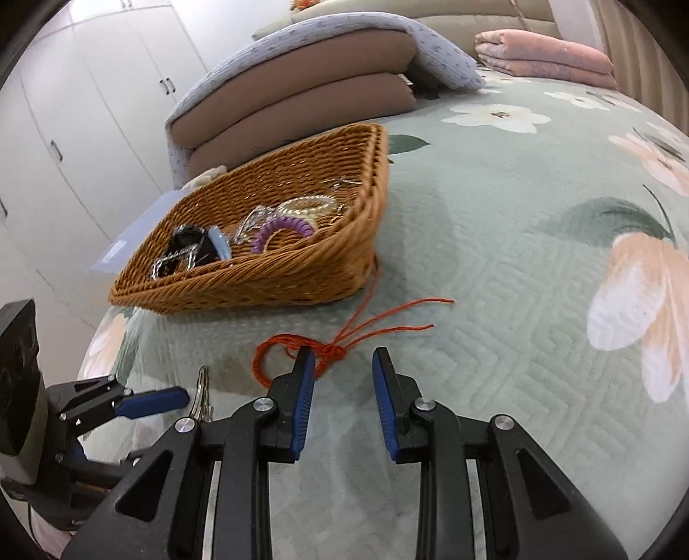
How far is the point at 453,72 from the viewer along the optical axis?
40.6 centimetres

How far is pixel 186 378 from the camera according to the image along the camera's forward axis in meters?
0.172

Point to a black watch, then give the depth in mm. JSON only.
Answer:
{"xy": [190, 250], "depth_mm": 200}

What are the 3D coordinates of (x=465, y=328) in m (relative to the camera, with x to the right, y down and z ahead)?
(0.064, 0.022, 0.128)

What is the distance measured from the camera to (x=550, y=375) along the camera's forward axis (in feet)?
0.302

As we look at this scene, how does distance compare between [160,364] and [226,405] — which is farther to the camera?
[160,364]

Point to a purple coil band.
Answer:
[280, 224]

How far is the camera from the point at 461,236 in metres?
0.170

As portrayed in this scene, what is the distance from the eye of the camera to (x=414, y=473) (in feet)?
0.296

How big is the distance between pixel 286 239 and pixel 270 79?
479 millimetres

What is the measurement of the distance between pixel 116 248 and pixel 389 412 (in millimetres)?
535

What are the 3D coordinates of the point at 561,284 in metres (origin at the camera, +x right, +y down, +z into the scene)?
(0.129, -0.002, 0.117)

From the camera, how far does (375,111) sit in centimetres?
45.9

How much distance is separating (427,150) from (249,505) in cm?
34.7

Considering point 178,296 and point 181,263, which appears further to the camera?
point 181,263

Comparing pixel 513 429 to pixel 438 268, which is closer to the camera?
pixel 513 429

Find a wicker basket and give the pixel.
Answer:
[302,276]

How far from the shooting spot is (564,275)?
4.69 inches

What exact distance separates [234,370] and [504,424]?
159 millimetres

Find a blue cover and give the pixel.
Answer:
[446,57]

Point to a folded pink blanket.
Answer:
(547, 56)

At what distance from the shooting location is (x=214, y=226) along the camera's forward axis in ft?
0.713
